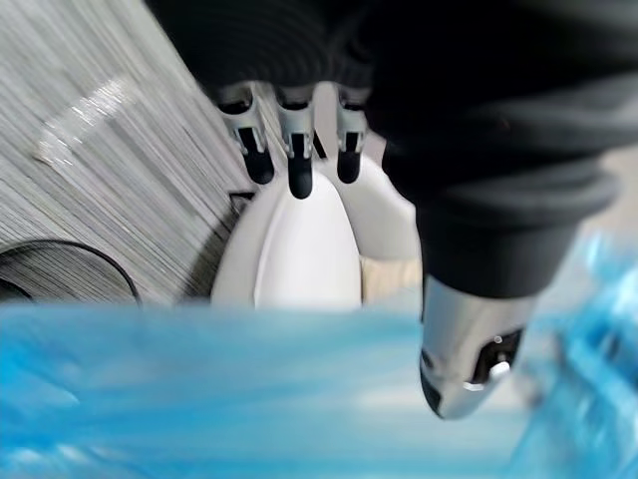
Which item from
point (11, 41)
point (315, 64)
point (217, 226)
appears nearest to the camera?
point (315, 64)

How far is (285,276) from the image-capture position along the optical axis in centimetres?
63.2

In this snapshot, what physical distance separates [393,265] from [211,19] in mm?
1028

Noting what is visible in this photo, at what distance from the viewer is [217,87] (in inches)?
2.90

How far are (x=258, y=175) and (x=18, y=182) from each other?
2.066ft

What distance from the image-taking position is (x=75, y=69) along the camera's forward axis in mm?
643

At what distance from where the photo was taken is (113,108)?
71.2 centimetres

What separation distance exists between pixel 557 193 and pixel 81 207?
0.798m

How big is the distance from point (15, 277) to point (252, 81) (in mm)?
677

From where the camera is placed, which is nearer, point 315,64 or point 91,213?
point 315,64

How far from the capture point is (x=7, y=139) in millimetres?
523

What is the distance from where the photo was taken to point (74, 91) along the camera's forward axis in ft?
2.091

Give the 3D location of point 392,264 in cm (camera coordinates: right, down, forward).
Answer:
(22.4, 5.8, 106.0)

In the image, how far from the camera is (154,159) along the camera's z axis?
797 mm

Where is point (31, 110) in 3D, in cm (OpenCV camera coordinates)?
(-56.2, -26.0, 56.1)

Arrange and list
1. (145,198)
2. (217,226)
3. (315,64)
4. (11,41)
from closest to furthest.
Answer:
(315,64)
(11,41)
(145,198)
(217,226)

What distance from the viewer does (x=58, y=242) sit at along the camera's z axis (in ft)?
1.886

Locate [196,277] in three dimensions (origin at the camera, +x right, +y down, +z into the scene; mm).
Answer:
(-387, 86, 883)

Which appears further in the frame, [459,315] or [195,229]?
[195,229]

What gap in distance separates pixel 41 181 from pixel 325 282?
613 millimetres

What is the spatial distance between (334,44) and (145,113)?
3.092ft

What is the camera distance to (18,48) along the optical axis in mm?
549

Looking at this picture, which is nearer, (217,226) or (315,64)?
(315,64)
